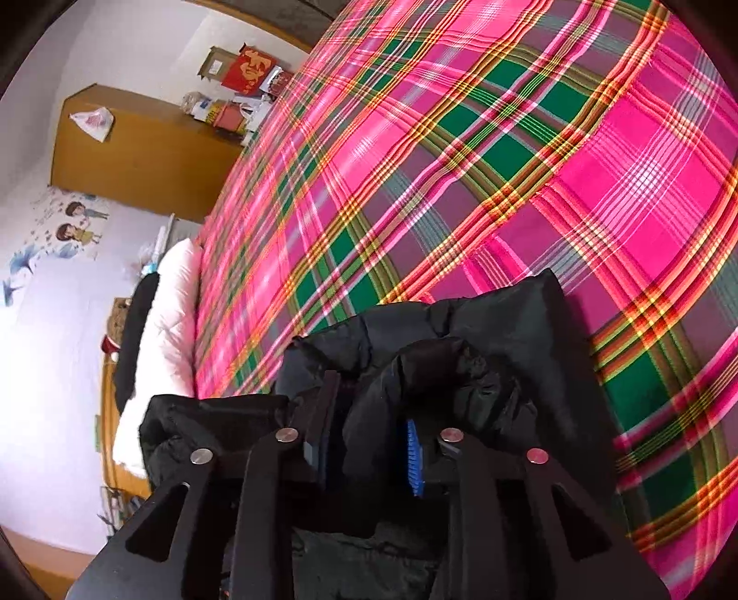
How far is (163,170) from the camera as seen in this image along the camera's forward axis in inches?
62.26

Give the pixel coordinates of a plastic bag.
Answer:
[92,123]

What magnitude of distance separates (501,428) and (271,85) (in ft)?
8.299

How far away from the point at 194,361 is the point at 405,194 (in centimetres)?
91.5

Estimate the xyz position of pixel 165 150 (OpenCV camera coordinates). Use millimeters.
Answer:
(-1504, -1200, 1466)

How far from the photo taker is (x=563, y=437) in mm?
94

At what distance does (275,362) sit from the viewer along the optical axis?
402 mm

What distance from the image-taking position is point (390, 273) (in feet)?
0.864

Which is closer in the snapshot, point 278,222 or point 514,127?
point 514,127

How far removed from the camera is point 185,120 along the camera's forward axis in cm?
148.9

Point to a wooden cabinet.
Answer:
[139,153]

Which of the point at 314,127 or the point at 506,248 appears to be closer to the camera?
the point at 506,248

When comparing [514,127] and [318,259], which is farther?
[318,259]

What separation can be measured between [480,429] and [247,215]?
2.325ft

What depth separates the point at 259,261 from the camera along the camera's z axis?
1.677ft

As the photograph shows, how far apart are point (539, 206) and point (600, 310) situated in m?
0.084

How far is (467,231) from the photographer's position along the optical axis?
0.209 meters

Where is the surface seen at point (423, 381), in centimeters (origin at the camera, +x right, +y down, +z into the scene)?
(1.9, 2.4, 9.3)

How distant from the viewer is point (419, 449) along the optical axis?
0.072 metres
